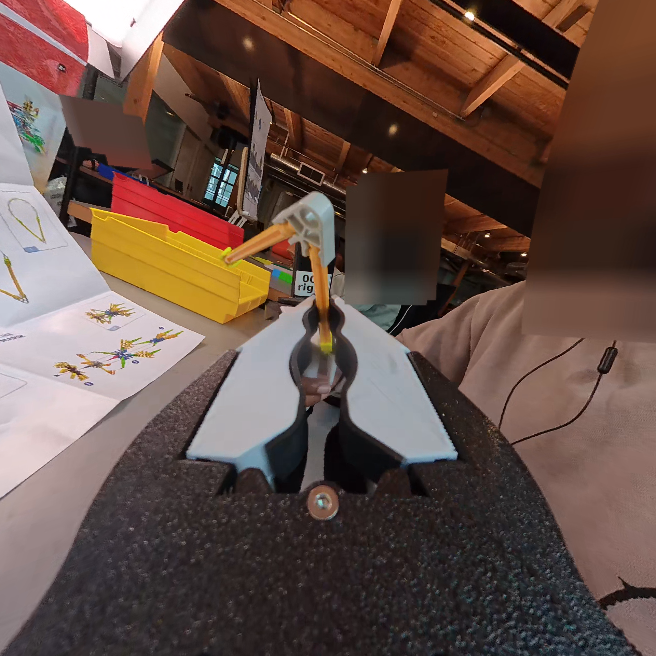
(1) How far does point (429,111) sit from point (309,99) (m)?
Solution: 1.52 metres.
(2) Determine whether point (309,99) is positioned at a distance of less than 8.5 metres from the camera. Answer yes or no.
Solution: Yes.
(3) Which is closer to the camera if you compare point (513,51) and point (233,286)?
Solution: Point (233,286).
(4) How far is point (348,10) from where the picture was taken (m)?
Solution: 3.04 metres.
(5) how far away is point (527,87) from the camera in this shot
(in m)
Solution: 3.01 metres.
